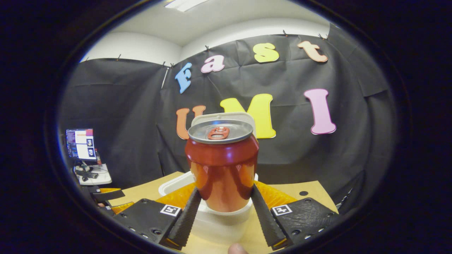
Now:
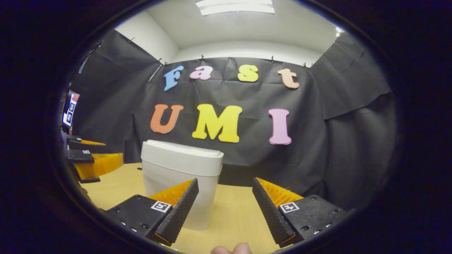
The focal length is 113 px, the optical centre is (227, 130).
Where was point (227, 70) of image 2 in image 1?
[241, 54]
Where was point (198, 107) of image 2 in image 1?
[221, 103]
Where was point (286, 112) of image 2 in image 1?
[325, 92]
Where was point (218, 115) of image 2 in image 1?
[246, 109]
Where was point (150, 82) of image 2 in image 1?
[163, 88]
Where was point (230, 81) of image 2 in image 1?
[249, 66]
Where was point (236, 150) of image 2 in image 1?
[274, 147]
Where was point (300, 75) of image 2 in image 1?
[323, 47]
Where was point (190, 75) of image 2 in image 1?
[202, 70]
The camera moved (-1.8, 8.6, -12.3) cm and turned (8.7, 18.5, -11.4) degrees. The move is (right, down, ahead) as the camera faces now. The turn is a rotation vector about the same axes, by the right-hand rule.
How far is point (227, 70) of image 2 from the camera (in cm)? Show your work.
In image 1: (241, 54)
Lens distortion: too large to triangulate
Depth by eye ≈ 92.5 cm
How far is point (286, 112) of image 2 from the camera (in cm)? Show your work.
In image 1: (325, 92)
Lens distortion: too large to triangulate
Depth by eye ≈ 74.1 cm
